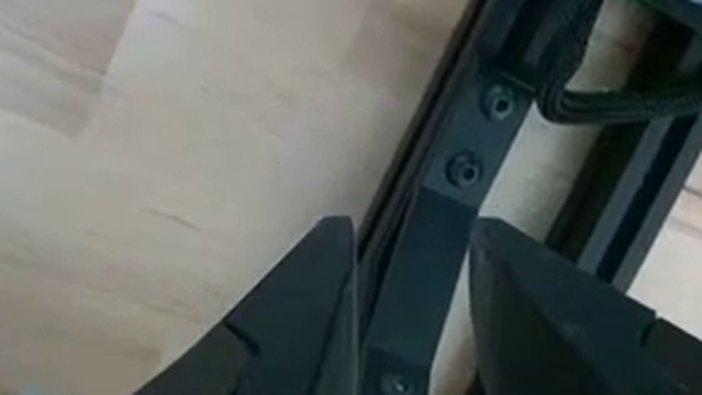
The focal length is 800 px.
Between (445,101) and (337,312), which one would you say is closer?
(337,312)

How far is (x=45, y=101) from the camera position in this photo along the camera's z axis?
0.21 metres

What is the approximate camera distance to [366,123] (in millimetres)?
228

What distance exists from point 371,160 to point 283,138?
26 millimetres

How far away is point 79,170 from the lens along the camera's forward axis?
0.22 metres

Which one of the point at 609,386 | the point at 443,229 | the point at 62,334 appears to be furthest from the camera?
the point at 62,334

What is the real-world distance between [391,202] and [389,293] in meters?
0.03

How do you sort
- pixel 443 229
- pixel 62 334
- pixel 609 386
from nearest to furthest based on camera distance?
1. pixel 609 386
2. pixel 443 229
3. pixel 62 334

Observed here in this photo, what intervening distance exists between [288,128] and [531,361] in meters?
0.15

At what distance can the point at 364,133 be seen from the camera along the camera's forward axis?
0.752 ft

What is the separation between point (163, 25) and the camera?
0.691ft

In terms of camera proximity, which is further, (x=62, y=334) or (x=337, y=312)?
(x=62, y=334)

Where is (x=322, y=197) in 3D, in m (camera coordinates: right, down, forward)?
(-0.008, 0.000, 0.233)

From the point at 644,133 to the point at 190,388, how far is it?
19.0 centimetres

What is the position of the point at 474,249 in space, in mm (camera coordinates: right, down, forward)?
(17, 7, 108)

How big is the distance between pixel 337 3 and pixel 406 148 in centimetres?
4.6

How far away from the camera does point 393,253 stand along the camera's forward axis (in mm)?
203

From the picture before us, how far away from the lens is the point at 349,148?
23.0 cm

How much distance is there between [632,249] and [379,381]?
0.09m

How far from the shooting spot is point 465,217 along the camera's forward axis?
210 mm

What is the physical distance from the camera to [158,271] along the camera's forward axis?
0.757 ft

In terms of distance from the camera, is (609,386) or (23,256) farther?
(23,256)

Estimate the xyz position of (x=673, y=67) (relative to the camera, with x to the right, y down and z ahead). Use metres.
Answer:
(0.092, -0.037, 0.224)
